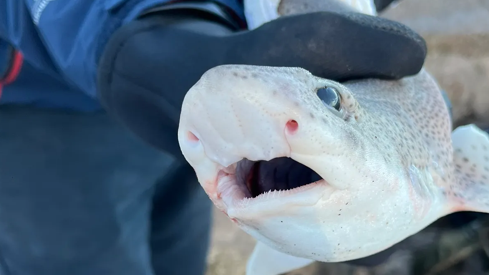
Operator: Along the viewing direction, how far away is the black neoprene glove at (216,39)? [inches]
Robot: Approximately 13.8 in.
